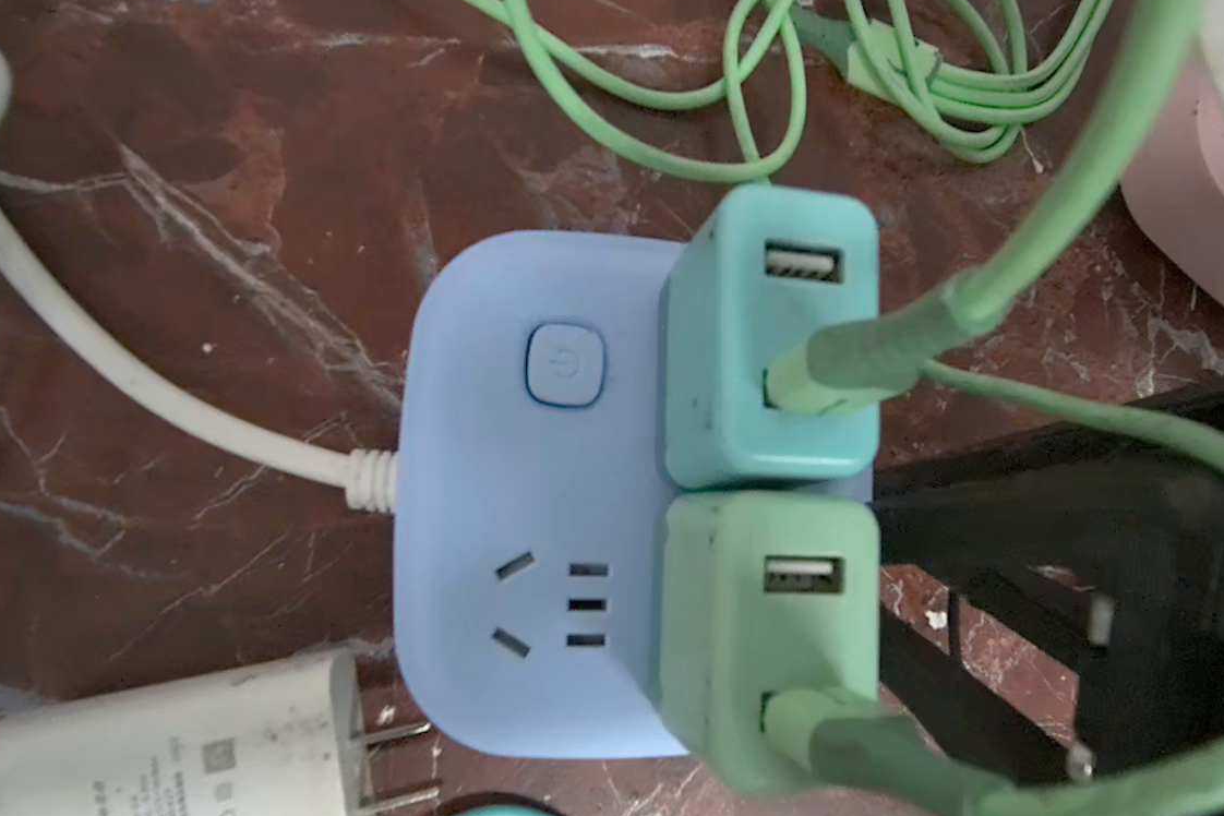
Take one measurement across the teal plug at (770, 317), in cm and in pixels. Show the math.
Physical size ≈ 4.0 cm
Edge pixels: (770, 186), (770, 480)
Size in pixels = 480 - 186 = 294 px
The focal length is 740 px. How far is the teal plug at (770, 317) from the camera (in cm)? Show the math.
Distance from the camera = focal length · physical size / size in pixels = 740 · 4.0 / 294 = 10.1 cm
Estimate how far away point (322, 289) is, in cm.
16.4
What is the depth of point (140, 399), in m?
0.146
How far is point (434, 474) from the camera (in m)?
0.139
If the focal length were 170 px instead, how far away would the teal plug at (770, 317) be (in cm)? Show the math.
Distance from the camera = focal length · physical size / size in pixels = 170 · 4.0 / 294 = 2.3 cm
